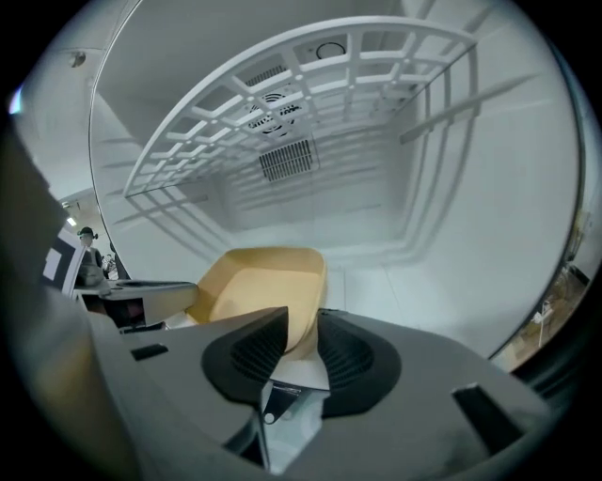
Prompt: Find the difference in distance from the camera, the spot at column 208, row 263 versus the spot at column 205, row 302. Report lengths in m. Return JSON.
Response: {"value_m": 0.088}

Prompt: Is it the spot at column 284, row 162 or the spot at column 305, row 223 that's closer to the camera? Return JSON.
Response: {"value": "spot at column 284, row 162"}

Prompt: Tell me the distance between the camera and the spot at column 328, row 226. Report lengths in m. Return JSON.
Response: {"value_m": 0.243}

